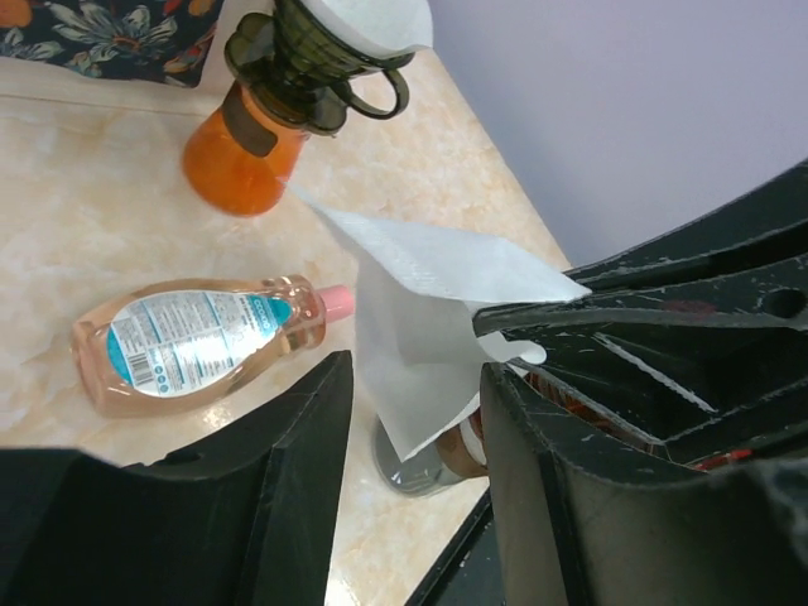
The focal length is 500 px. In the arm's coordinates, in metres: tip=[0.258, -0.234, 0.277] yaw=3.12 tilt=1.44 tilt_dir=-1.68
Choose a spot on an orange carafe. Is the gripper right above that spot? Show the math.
Orange carafe: at (240, 179)
Where the gripper would land: (187, 492)
Gap right in the image ≈ -0.026 m (as if seen from straight overhead; perspective puts the point's pixel right of the landing spot)
Gap up in the image ≈ 0.231 m
Image right, in the arm's axes = (cos(yaw), sin(yaw)) = (cos(3.12), sin(3.12)) = (-1.000, 0.022)
Image up, in the arm's axes = (-sin(yaw), cos(yaw)) = (-0.022, -1.000)
Move = gap right × image right + gap up × image up = -0.026 × (-1.000, 0.022) + 0.231 × (-0.022, -1.000) = (0.021, -0.232) m
Goal = tip + move = (0.258, -0.234) + (0.021, -0.232) = (0.279, -0.466) m
Distance to move = √(0.021² + (-0.232)²) = 0.233 m
Lined up (within 0.02 m)? 0.233 ≥ 0.02, so no
